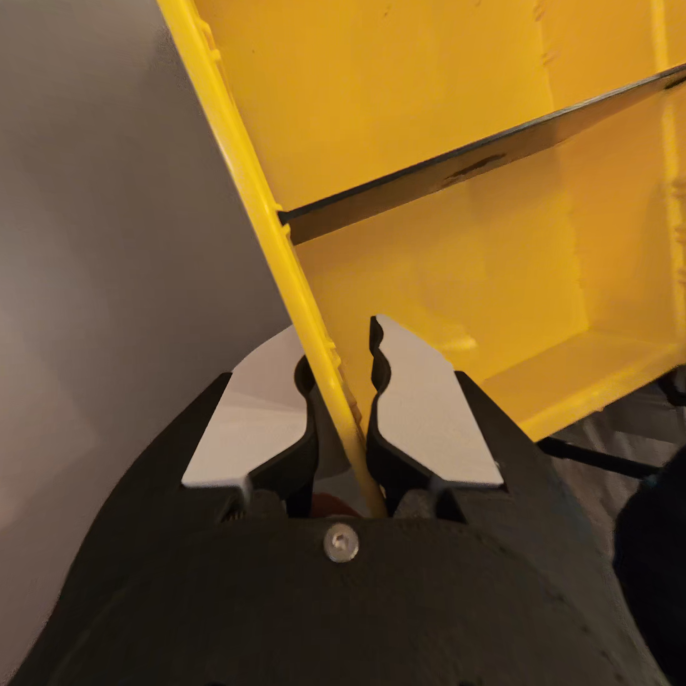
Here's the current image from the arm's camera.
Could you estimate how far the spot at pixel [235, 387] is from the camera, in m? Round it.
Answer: The camera is 0.09 metres from the spot at pixel [235, 387].
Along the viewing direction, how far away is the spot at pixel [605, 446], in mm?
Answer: It's roughly 1776 millimetres from the lens.
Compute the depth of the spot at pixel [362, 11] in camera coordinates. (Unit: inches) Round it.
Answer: Depth: 6 inches.
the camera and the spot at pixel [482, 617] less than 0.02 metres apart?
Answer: no
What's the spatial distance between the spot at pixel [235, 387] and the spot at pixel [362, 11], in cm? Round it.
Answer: 19 centimetres or so.
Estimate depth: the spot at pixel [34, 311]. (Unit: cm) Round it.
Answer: Approximately 12 centimetres.
